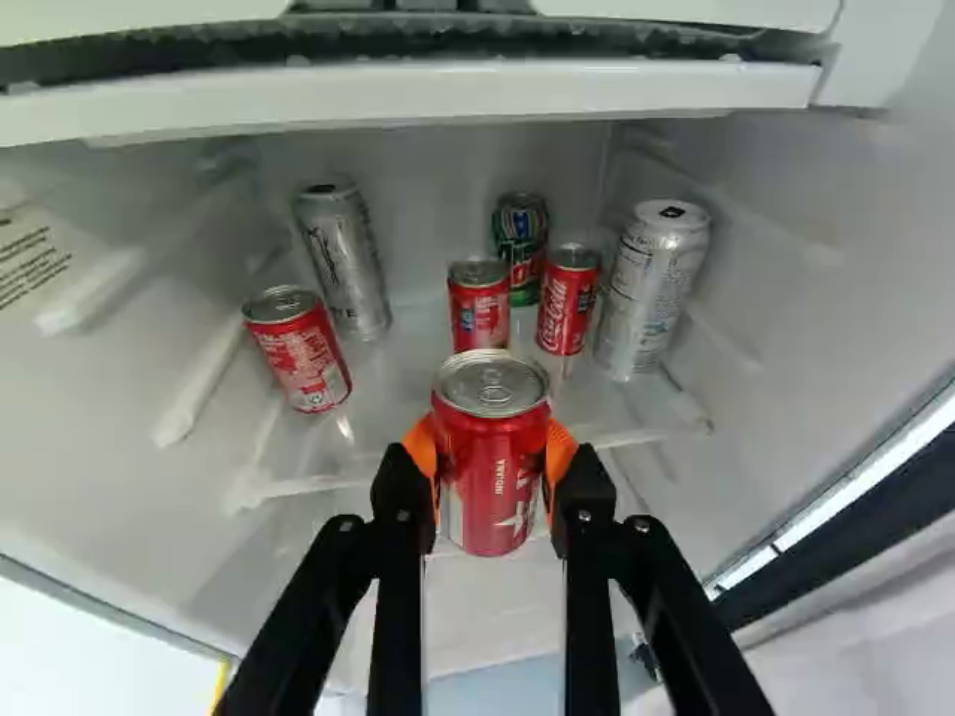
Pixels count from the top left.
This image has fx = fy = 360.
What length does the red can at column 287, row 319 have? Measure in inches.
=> 4.3 in
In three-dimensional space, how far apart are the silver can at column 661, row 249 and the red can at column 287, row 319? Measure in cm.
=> 28.0 cm
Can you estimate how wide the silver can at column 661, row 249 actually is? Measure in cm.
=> 6.2 cm
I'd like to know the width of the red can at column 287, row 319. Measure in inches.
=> 2.1 in
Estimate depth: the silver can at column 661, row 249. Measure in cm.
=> 26.0 cm
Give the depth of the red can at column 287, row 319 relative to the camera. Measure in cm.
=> 26.4 cm
